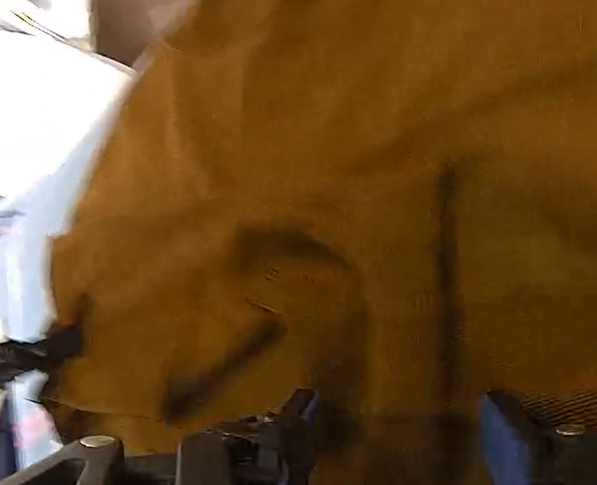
point (134, 266) z distance from camera - 0.341 meters
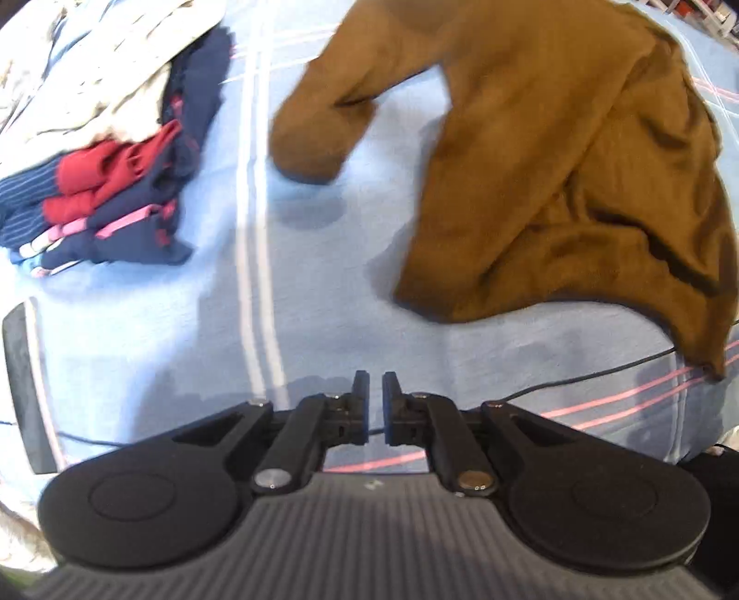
point (511, 138) z distance from camera - 0.223 meters
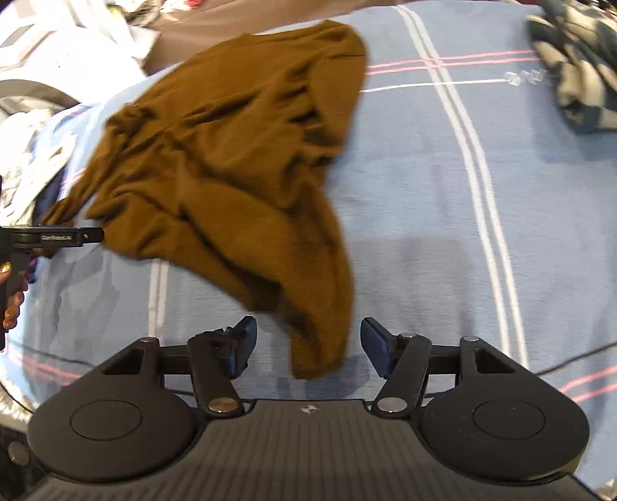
point (120, 200) z distance from camera - 0.289 meters
